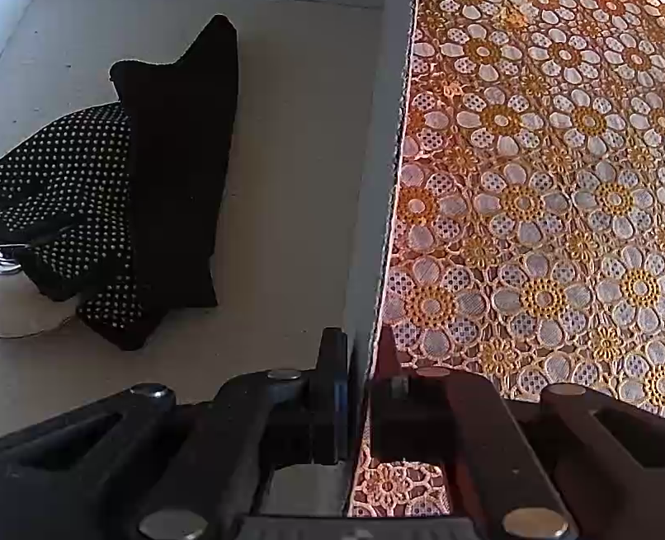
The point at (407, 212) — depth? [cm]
26.0 cm.

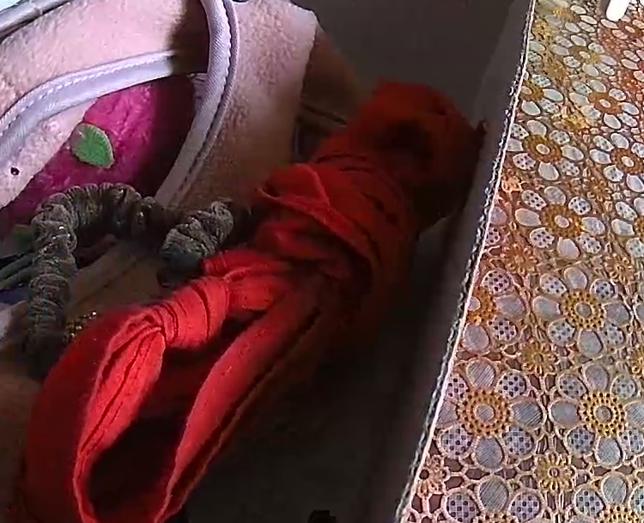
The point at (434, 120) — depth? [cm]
17.8 cm.

